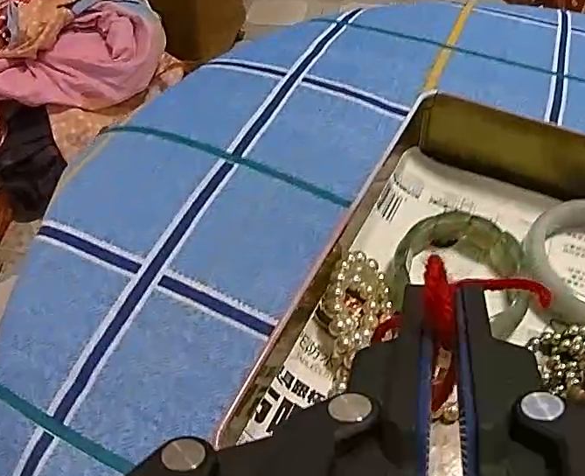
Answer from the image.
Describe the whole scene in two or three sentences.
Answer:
A dark gripper reaches over an open metal container holding jewellery, including round bangles, strings of beads and a red cord, on top of printed paper. The container rests on a blue surface patterned with crossing stripes. Crumpled fabric lies in the background at the upper left.
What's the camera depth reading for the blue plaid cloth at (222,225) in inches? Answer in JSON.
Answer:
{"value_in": 9.5}
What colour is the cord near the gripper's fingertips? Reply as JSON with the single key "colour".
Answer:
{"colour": "red"}
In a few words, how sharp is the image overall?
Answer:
Slightly soft and grainy.
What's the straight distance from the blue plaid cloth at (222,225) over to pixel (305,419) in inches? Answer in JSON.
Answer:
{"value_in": 6.5}
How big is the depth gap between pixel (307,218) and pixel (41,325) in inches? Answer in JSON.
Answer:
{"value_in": 1.5}
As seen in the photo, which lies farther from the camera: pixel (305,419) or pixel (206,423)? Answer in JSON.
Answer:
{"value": "pixel (206,423)"}
